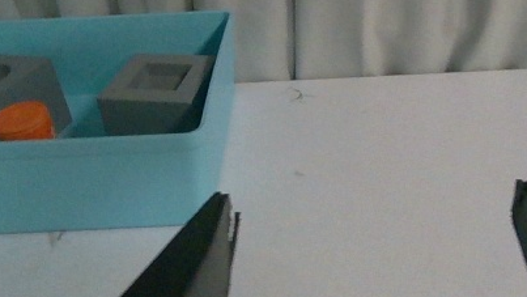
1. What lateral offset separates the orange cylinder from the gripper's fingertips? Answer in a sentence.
The lateral offset of the orange cylinder from the gripper fingertips is 25.6 cm left.
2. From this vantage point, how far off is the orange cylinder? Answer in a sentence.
Measured from the camera, the orange cylinder is 45.1 cm away.
